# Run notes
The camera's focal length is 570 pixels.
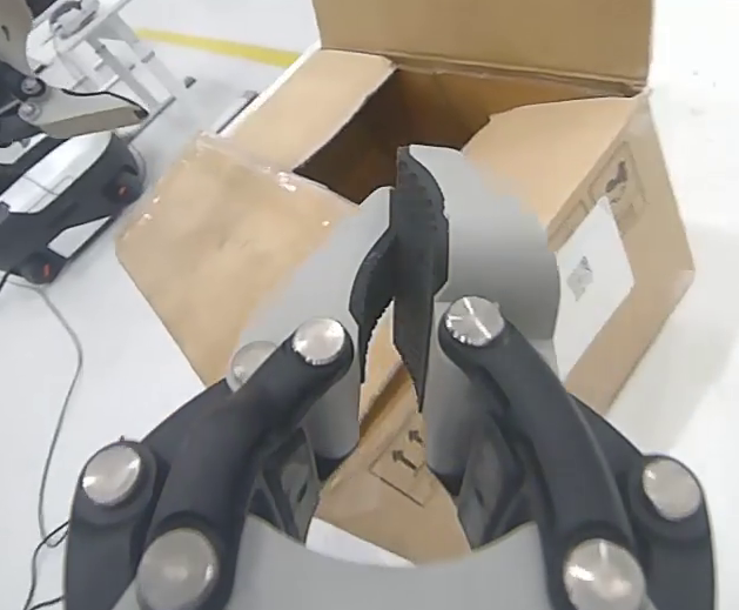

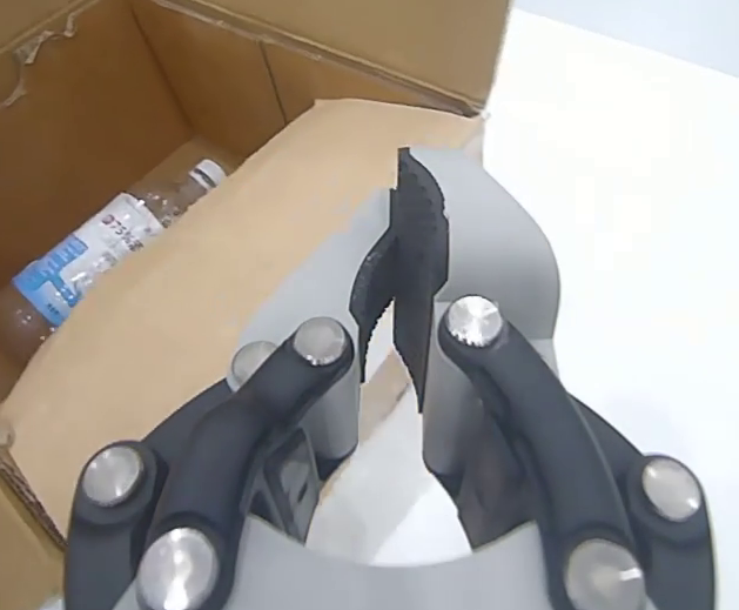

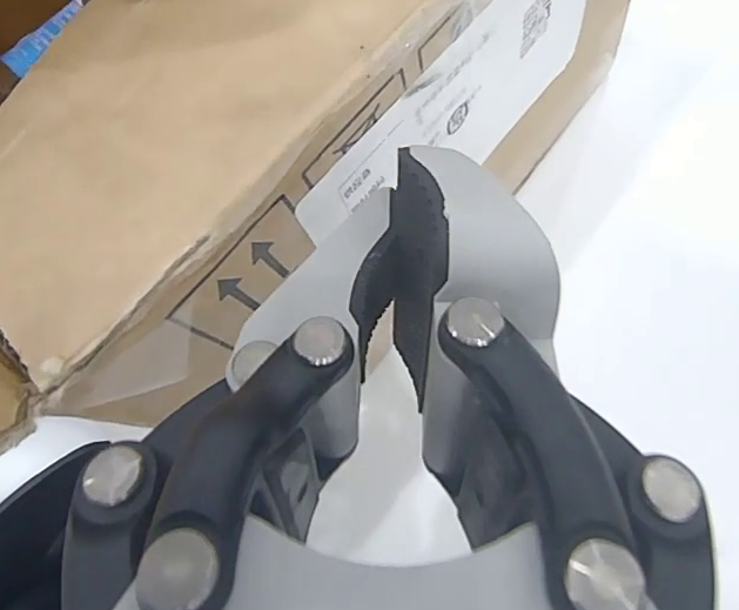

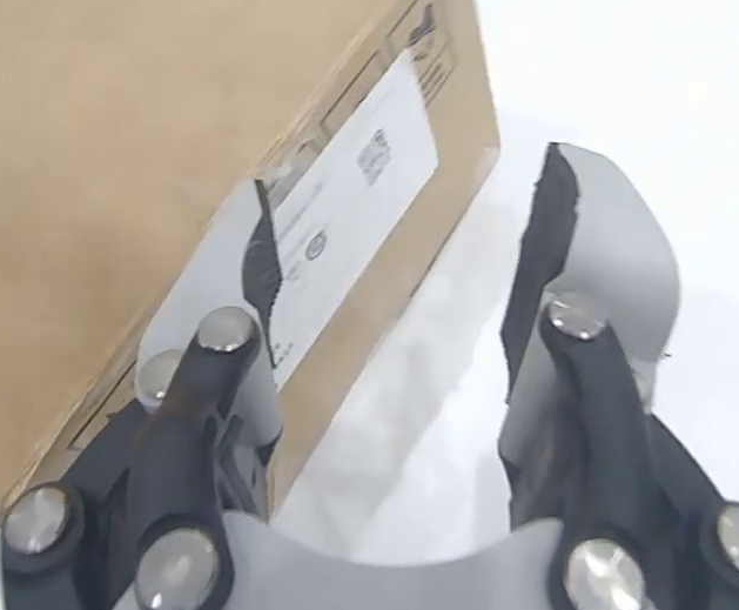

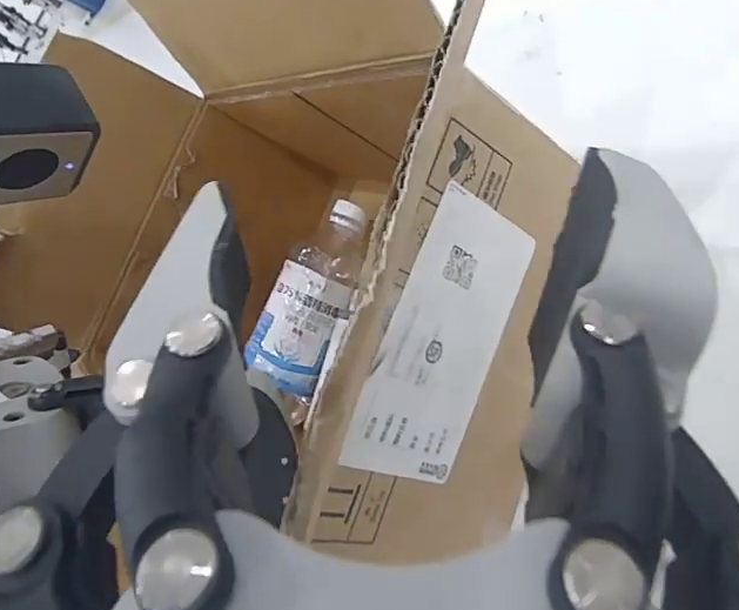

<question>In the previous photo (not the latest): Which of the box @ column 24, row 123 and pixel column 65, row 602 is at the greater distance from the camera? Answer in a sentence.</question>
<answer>Between the box @ column 24, row 123 and pixel column 65, row 602, the more distant from the lens is the box @ column 24, row 123.</answer>
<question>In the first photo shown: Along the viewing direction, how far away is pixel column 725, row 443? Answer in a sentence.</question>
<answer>Along the camera's viewing axis, pixel column 725, row 443 is 304 mm out.</answer>
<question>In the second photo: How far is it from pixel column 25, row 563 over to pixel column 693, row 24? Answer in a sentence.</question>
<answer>The Euclidean distance from pixel column 25, row 563 to pixel column 693, row 24 measures 1658 mm.</answer>
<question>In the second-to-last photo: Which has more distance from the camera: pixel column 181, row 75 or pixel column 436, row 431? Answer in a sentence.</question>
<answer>Of the pair pixel column 436, row 431 and pixel column 181, row 75, the one farther out is pixel column 436, row 431.</answer>
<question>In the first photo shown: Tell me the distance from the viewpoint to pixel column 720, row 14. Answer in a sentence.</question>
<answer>Along the camera's viewing axis, pixel column 720, row 14 is 444 mm out.</answer>
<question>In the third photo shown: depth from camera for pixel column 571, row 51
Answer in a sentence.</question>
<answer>Pixel column 571, row 51 appears at a camera distance of 194 mm.</answer>
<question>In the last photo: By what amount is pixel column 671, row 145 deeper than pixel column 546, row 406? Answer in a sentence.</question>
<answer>Taking pixel column 546, row 406 as the reference, pixel column 671, row 145 is farther away by 229 mm.</answer>
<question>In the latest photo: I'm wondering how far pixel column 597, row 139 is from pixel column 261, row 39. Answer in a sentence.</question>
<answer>As the crow flies, pixel column 261, row 39 to pixel column 597, row 139 is 227 mm.</answer>
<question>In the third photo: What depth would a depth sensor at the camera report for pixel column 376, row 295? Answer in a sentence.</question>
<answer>The camera is separated from pixel column 376, row 295 by 107 mm.</answer>
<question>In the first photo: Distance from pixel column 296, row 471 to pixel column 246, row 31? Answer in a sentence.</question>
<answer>From pixel column 246, row 31 to pixel column 296, row 471 it is 3217 mm.</answer>
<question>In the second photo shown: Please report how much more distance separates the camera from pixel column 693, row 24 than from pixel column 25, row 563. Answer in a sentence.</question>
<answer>Depth-wise, pixel column 693, row 24 exceeds pixel column 25, row 563 by 1108 mm.</answer>
